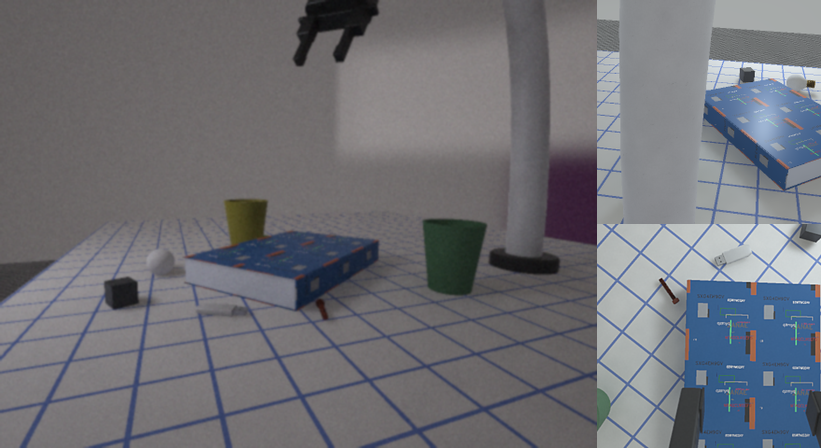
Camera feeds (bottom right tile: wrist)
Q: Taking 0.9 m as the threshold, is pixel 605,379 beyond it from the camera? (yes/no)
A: no
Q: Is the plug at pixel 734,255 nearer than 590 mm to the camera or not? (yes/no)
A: yes
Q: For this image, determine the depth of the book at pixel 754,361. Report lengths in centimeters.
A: 39.3
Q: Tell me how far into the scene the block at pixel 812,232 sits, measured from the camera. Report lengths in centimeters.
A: 41.5
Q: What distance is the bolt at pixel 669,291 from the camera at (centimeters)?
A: 42.3
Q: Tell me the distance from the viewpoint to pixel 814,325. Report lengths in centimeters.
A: 39.8
